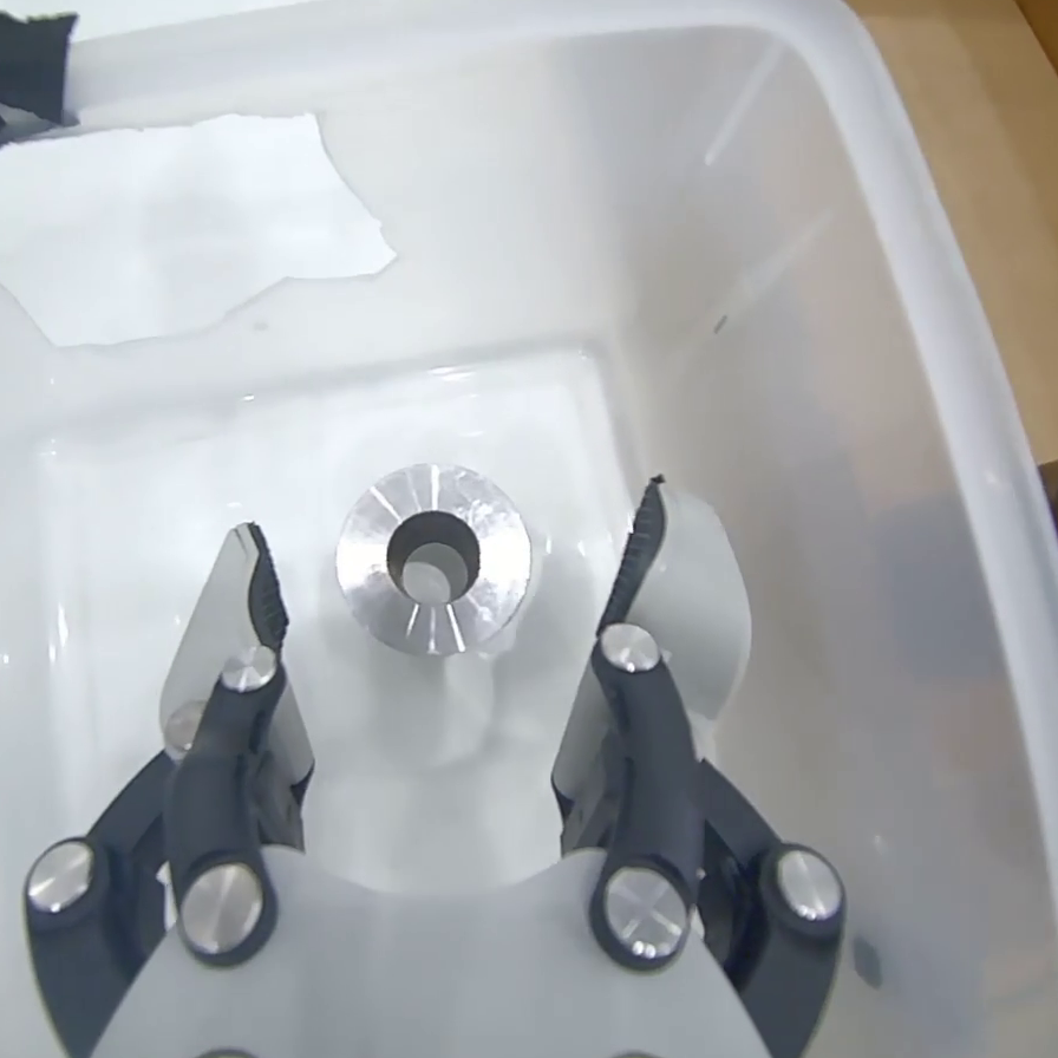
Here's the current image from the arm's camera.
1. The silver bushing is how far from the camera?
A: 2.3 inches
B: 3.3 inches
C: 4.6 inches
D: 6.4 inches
C
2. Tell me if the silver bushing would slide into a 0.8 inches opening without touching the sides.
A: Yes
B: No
B
